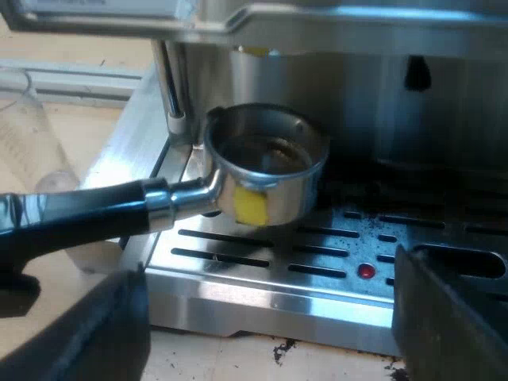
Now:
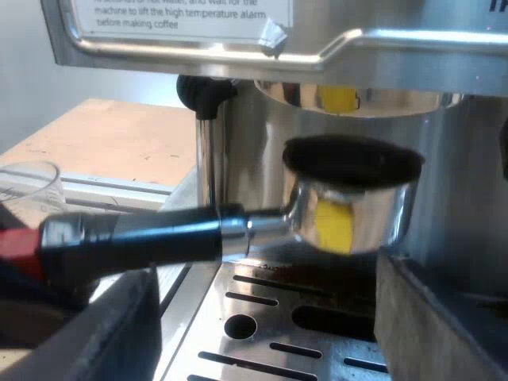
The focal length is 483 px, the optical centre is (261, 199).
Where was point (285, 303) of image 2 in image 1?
hidden
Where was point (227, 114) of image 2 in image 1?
hidden
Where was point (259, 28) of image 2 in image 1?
[173, 3]
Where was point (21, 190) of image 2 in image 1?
[2, 101]
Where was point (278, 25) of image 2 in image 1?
[188, 1]
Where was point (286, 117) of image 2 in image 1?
hidden
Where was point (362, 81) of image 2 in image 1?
[264, 42]
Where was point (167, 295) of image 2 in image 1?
hidden
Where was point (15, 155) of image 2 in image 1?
out of view
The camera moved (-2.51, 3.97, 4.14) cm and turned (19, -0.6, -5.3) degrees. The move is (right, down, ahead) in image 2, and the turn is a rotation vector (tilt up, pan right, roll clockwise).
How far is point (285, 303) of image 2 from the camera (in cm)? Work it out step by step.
Match in image 1: hidden, so can't triangulate
Depth ~ 30.6 cm
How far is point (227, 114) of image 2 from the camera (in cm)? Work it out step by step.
Match in image 1: hidden, so can't triangulate
Depth ~ 28.9 cm
